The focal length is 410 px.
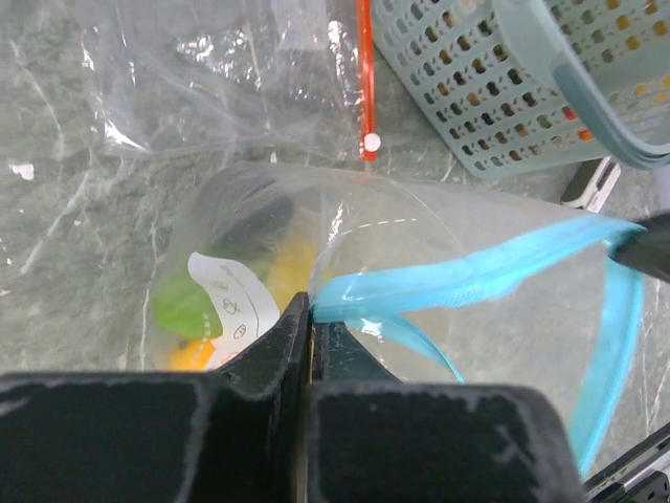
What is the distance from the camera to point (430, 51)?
14.05 inches

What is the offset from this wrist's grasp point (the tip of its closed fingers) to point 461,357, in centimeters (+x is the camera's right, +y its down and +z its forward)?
(13.1, 8.9, 27.7)

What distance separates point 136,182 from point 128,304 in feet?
0.297

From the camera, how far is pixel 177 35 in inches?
12.89

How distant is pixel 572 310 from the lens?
0.509 m

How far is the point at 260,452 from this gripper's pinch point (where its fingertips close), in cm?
9.6

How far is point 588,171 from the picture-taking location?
0.521 m

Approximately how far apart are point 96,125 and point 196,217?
0.320 ft

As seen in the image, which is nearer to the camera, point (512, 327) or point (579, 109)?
point (579, 109)

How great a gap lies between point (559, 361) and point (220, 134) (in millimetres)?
458

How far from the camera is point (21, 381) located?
3.4 centimetres

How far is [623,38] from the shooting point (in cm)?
40.0

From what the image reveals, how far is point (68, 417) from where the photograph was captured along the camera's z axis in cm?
3.2

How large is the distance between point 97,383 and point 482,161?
0.429 m

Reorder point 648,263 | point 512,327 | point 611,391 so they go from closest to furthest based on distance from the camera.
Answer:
point 648,263
point 611,391
point 512,327

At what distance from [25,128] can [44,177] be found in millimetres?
35

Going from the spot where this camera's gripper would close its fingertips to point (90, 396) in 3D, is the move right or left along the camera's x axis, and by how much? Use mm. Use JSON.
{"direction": "left", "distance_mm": 21}

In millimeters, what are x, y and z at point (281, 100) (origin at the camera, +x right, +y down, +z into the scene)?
(-47, -136, 362)

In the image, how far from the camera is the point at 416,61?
0.376m

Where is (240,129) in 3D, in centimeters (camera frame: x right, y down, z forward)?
(-7.9, -10.5, 34.4)

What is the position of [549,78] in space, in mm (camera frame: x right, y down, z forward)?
(153, -125, 288)

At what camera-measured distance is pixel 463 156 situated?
1.402ft

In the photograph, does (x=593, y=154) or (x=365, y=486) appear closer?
(x=365, y=486)

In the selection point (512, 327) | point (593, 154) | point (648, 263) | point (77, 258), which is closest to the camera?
point (648, 263)

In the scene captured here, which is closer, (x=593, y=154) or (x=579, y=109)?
(x=579, y=109)

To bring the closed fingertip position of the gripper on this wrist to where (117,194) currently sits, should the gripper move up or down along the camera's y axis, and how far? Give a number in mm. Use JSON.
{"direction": "up", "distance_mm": 63}

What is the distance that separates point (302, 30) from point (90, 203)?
0.784ft
